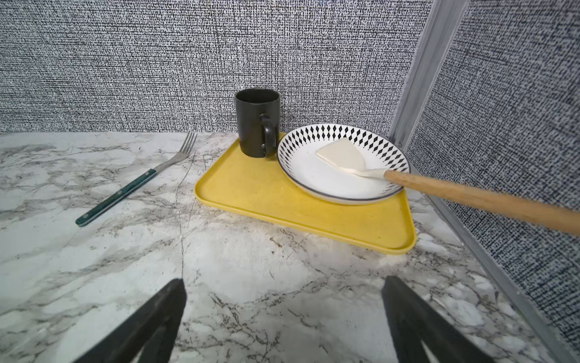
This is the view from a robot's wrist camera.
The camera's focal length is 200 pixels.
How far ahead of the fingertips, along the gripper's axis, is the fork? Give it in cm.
21.1 cm
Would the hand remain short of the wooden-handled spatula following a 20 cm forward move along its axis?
nope
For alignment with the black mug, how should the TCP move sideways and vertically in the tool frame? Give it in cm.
4.5 cm to the left, 1.3 cm up
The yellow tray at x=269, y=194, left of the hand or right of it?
left
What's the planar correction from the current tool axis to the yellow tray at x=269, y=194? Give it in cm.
2.2 cm to the left, 7.5 cm down
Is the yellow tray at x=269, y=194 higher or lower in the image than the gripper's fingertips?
higher
